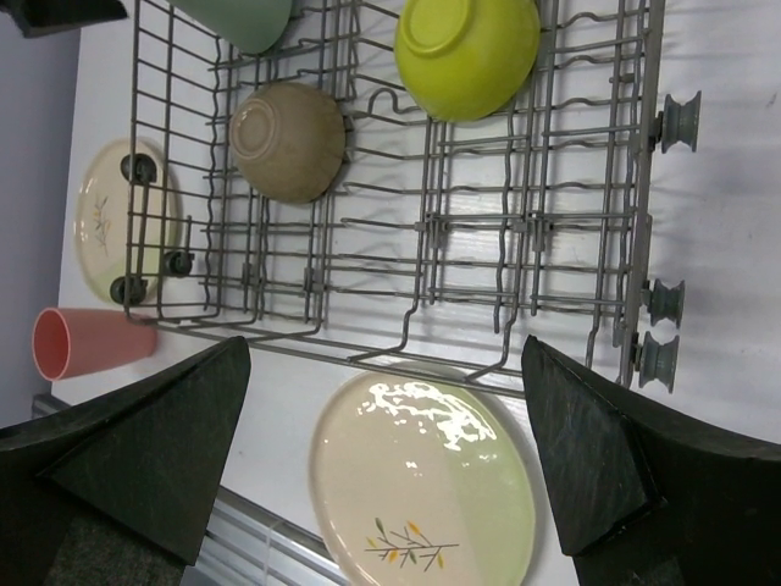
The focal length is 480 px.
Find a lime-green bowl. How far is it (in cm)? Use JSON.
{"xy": [465, 51], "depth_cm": 31.8}
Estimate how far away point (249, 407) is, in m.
0.501
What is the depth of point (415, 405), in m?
0.398
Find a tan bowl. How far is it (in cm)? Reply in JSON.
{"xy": [288, 125], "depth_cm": 39.4}
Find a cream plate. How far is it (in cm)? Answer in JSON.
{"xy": [421, 488], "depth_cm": 39.5}
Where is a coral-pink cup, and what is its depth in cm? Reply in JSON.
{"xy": [77, 342], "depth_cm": 49.2}
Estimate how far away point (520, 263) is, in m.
0.354
